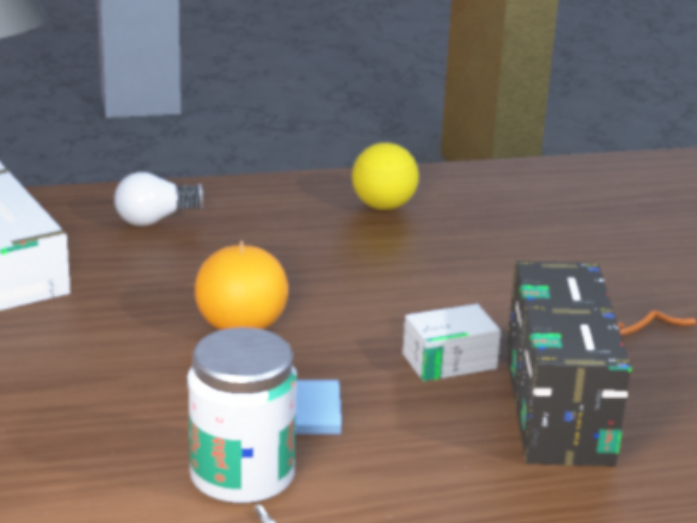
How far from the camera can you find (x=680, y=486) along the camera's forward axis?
1.105m

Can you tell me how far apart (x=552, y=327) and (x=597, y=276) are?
0.095 metres

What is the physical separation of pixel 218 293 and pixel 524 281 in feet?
0.828

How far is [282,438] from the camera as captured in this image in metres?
1.051

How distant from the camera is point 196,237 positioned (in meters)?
1.428

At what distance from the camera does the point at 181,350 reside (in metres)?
1.248

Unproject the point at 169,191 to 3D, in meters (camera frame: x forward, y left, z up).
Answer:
(1.429, 0.172, 0.067)

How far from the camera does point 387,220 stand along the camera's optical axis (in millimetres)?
1475

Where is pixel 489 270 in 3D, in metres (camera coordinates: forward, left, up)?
(1.393, -0.133, -0.008)

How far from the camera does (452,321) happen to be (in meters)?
1.231

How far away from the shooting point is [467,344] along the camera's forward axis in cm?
121.7

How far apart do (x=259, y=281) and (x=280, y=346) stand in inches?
7.39

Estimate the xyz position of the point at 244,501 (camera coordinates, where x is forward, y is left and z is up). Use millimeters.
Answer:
(1061, 74, -172)

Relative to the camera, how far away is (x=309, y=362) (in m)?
1.239

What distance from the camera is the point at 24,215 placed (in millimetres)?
1323
